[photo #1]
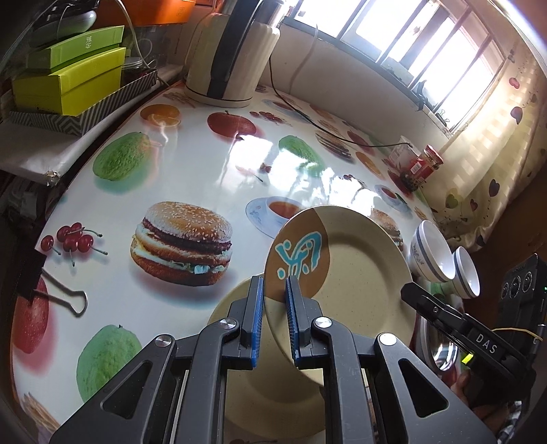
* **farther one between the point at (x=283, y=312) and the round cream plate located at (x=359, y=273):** the round cream plate located at (x=359, y=273)
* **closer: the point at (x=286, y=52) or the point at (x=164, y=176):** the point at (x=164, y=176)
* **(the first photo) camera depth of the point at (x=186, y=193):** 20.8 cm
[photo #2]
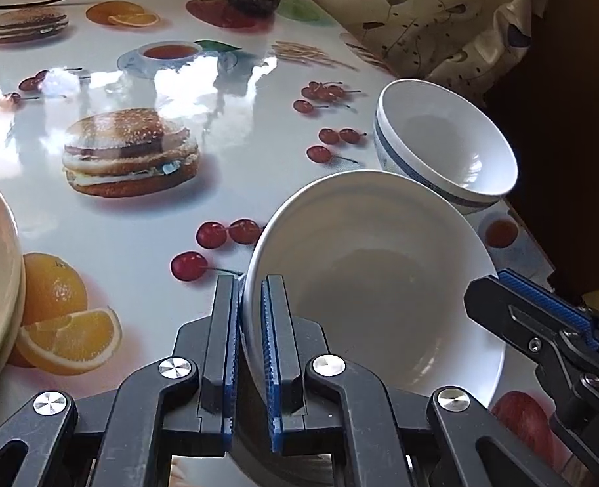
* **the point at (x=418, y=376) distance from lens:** 16.2 cm
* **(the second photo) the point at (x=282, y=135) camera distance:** 30.5 cm
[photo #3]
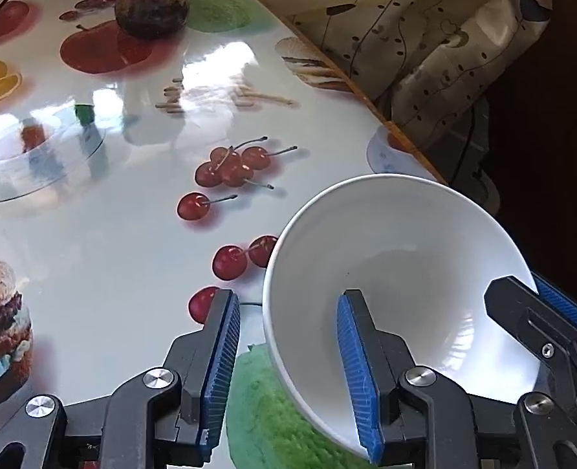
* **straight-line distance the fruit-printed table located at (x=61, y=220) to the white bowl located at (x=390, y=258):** 17.3 cm
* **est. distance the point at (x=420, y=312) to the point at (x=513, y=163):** 83.6 cm
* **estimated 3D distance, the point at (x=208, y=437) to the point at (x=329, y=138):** 22.1 cm
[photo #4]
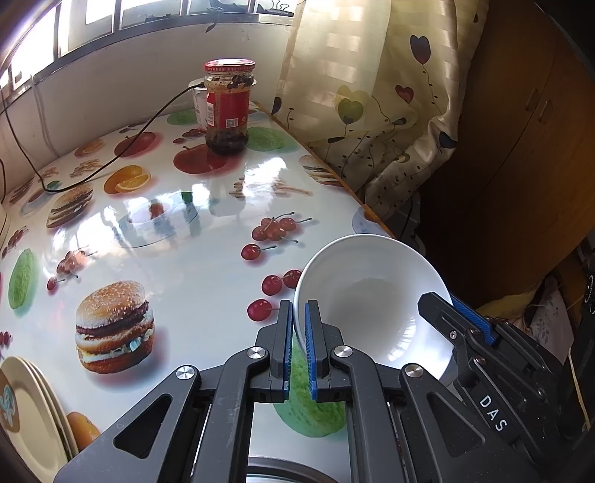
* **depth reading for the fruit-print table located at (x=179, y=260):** 19.6 cm
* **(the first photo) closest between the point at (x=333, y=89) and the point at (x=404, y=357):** the point at (x=404, y=357)
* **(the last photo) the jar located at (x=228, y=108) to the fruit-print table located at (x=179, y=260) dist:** 20.0 cm
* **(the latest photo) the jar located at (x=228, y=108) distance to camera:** 24.4 cm
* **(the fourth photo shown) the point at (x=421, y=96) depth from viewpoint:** 36.8 cm
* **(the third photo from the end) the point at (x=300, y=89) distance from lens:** 34.9 cm
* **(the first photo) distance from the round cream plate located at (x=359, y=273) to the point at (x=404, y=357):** 11.3 cm
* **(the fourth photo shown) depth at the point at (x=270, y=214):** 24.6 cm
